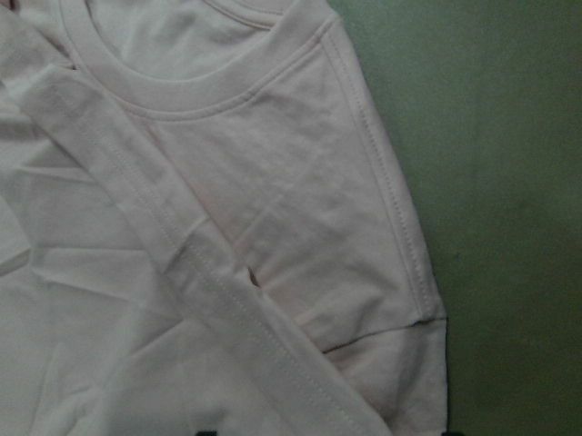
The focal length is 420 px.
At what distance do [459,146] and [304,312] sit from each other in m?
0.09

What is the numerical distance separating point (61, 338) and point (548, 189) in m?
0.24

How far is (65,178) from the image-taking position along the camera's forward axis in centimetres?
22.8

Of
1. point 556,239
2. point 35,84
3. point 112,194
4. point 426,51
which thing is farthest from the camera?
point 35,84

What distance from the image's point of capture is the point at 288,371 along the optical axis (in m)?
0.18

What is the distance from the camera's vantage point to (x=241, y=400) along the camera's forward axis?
0.19m

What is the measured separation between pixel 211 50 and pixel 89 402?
186mm

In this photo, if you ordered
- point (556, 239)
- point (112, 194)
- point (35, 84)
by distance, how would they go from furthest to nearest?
point (35, 84)
point (112, 194)
point (556, 239)

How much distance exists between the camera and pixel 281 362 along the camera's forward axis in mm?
182

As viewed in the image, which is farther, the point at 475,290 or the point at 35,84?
the point at 35,84

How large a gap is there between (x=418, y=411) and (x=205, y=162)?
143 millimetres

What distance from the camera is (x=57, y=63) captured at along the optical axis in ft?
0.78

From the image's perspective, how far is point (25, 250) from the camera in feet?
0.76

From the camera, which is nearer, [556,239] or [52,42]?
[556,239]

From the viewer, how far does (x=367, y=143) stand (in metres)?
0.18

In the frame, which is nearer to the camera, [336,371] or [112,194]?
[336,371]

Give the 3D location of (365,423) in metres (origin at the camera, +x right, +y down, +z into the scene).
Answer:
(0.029, 0.084, 0.170)

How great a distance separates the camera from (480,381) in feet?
0.52

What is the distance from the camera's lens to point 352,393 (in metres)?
0.17

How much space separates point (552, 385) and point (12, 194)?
0.909 feet

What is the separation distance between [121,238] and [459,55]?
179 millimetres

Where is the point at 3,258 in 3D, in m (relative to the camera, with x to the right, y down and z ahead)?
(-0.163, 0.024, 0.236)

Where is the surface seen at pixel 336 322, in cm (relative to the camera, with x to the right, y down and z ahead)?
(1.9, 4.4, 17.7)
